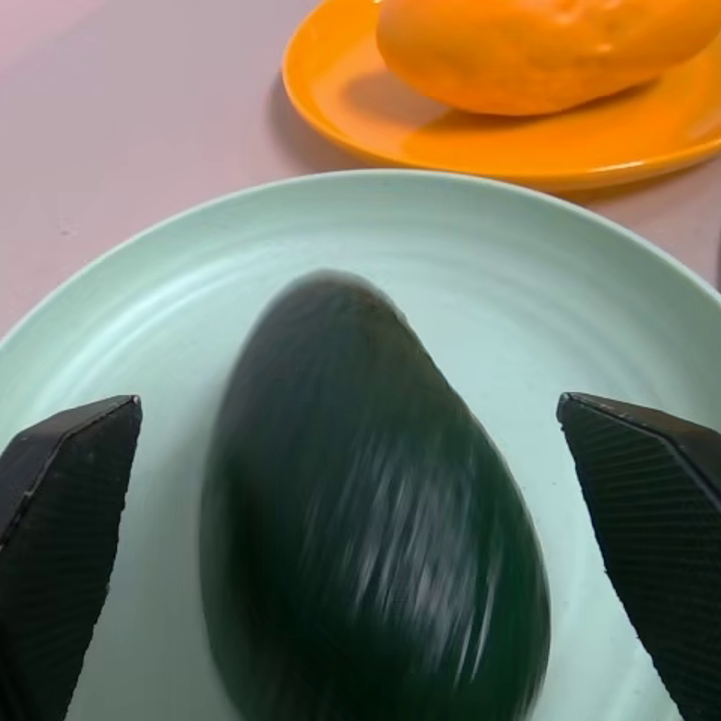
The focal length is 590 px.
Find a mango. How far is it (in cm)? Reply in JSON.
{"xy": [553, 45], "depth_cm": 18.7}
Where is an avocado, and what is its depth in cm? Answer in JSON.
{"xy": [373, 512], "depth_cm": 8.7}
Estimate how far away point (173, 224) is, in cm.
19.5
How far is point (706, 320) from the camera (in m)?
0.140
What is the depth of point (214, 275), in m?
0.193
